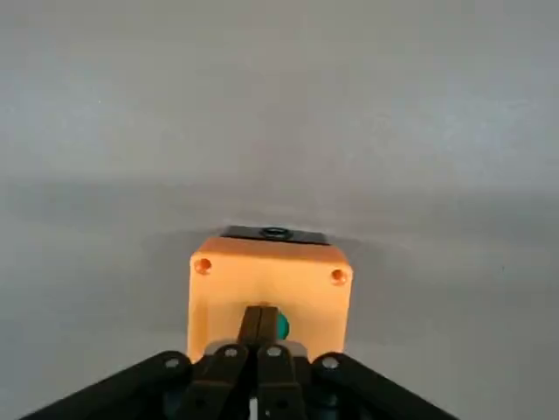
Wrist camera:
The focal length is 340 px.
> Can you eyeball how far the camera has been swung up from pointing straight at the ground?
7 degrees
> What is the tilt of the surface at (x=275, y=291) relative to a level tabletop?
5 degrees
